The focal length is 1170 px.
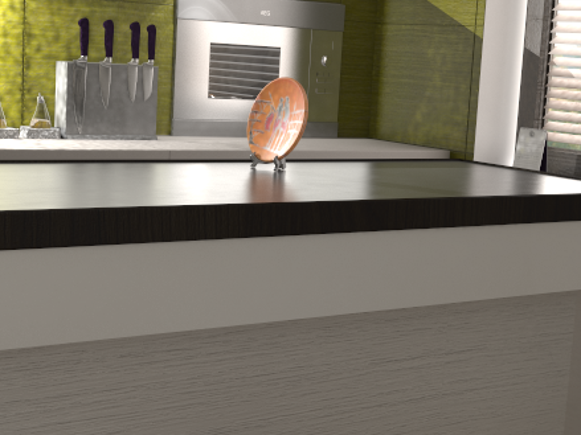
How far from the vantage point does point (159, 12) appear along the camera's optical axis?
374 cm

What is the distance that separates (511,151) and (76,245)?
2493mm

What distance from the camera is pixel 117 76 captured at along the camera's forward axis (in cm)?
352

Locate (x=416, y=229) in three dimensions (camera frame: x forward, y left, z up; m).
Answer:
(2.06, -0.22, -0.02)

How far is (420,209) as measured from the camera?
2.05 meters

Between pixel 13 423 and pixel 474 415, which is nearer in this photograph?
pixel 13 423

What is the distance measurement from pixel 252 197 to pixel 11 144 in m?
1.39

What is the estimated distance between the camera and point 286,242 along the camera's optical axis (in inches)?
75.0

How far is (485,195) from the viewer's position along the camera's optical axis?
221 centimetres

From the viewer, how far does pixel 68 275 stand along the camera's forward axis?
1.70 meters

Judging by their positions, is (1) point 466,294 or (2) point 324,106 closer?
(1) point 466,294

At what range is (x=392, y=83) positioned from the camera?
164 inches

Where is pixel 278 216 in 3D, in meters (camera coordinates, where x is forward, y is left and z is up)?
(1.88, 0.02, 0.00)

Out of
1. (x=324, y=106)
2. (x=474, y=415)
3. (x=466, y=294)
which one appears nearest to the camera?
(x=466, y=294)

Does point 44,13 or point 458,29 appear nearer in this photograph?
point 44,13

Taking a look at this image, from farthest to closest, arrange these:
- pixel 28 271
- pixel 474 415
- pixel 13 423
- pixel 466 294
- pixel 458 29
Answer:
pixel 458 29 > pixel 474 415 > pixel 466 294 > pixel 13 423 > pixel 28 271

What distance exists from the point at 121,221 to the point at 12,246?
17 cm

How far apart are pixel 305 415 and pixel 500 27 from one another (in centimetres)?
199

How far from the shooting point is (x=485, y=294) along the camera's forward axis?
85.9 inches

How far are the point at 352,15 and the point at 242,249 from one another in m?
2.45

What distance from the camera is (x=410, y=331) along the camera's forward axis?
2.37 metres

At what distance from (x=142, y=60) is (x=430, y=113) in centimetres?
99

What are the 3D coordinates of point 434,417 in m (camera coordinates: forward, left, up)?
(2.44, -0.30, -0.42)
